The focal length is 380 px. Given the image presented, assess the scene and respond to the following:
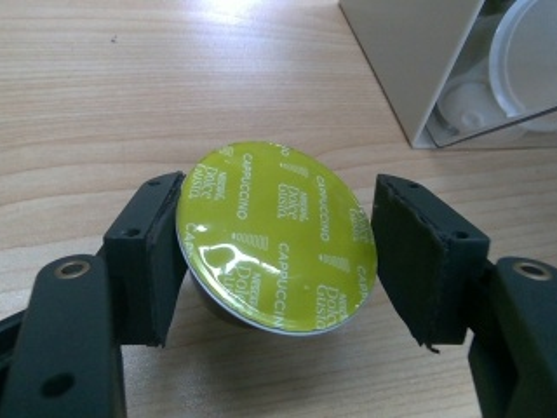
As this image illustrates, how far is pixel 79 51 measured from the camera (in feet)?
0.58

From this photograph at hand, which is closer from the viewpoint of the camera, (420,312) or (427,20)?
(420,312)

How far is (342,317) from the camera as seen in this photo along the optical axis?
0.259 ft

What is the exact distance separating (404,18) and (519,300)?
162 millimetres

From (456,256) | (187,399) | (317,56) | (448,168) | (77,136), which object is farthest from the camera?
(317,56)

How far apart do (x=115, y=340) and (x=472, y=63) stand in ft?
0.52

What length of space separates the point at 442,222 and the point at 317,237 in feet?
0.09

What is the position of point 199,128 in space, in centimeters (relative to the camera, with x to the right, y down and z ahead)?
(-3.5, -3.6, 16.5)

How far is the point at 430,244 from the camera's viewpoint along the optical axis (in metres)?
0.08

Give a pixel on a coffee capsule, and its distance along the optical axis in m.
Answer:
(279, 218), 0.082 m

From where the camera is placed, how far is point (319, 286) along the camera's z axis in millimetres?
79

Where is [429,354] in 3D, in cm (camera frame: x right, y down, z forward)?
(5.1, 4.9, 13.0)

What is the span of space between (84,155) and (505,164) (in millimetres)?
193

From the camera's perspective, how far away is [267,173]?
88 millimetres

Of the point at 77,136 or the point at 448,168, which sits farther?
the point at 448,168

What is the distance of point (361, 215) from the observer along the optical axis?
93 millimetres

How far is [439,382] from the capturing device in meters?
0.13

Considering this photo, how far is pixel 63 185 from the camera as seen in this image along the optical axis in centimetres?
13.7
